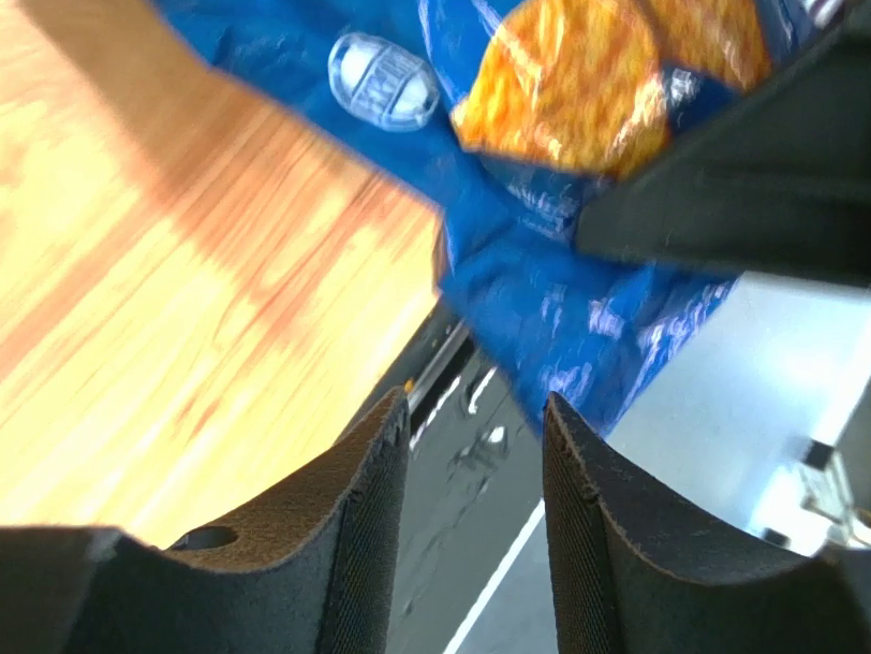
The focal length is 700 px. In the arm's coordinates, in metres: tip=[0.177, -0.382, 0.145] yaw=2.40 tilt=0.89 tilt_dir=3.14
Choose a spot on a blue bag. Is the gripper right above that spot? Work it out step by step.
Blue bag: pixel (504, 34)
Spot straight below the gripper: (214, 277)
Error right in the picture ≈ 0.033 m
Error up in the picture ≈ 0.076 m
Picture right, in the arm's axes = (cos(yaw), sin(yaw)) = (cos(2.40), sin(2.40)) = (-0.737, 0.675)
Picture up, in the arm's axes = (-sin(yaw), cos(yaw)) = (-0.675, -0.737)
Move = error right * picture right + error up * picture up = 0.033 * (-0.737, 0.675) + 0.076 * (-0.675, -0.737) = (-0.076, -0.034) m
New position = tip + move = (0.177, -0.382) + (-0.076, -0.034) = (0.101, -0.416) m
Distance to move = sqrt((-0.076)^2 + (-0.034)^2) = 0.083 m
Lined up (within 0.02 m)? 0.083 >= 0.02, so no
